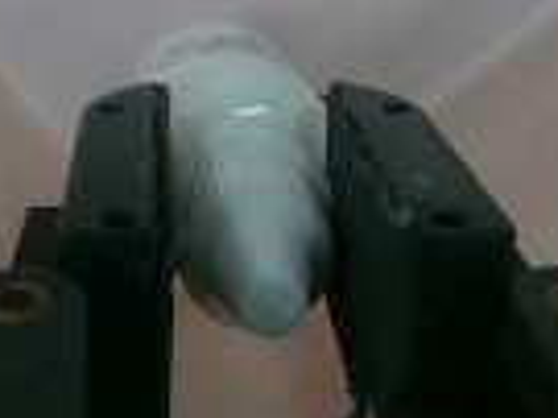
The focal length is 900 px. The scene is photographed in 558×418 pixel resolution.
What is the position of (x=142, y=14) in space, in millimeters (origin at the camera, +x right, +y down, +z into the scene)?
(-28, -40, 179)

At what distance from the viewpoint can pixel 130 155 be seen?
3.53 inches

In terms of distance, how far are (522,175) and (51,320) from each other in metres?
0.147

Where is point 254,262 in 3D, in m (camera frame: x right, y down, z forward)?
(-0.003, 0.005, 0.091)

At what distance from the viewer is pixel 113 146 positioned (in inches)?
3.57

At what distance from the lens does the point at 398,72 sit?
0.618ft

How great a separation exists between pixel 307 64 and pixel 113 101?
0.084 meters

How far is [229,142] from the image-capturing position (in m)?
0.101

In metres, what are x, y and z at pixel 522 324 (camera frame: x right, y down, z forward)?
(0.018, 0.009, 0.073)

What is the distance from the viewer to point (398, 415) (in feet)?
0.273

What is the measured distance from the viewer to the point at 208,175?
97mm

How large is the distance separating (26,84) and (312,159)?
9.5 cm

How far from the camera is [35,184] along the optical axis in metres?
0.172

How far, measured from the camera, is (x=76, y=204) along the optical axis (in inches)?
3.13

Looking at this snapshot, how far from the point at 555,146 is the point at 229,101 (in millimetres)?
108

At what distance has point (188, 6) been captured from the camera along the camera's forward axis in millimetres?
179

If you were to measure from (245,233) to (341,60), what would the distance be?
0.100 meters
